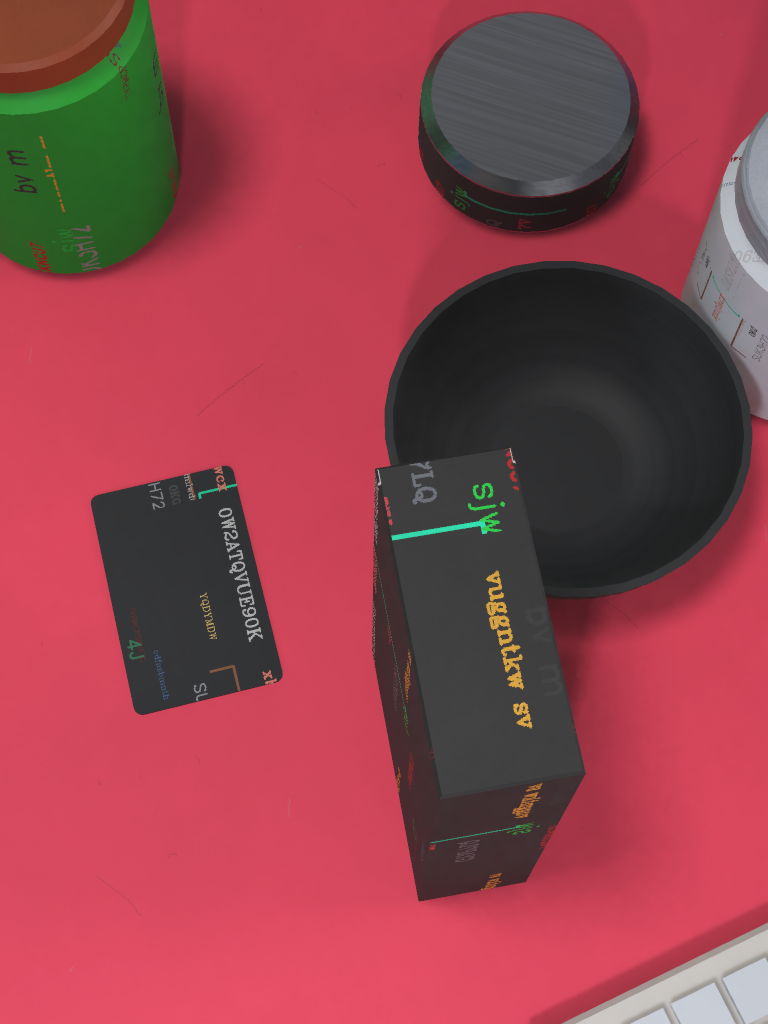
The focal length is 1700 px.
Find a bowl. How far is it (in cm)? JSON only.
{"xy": [582, 416], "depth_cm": 64.2}
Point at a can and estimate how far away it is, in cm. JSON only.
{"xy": [527, 121], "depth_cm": 65.2}
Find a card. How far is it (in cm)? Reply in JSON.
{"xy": [185, 590], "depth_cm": 61.8}
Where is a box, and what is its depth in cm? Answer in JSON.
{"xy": [468, 673], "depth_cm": 43.3}
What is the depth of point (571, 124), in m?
0.652
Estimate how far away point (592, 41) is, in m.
0.666
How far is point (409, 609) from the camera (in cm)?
43.9
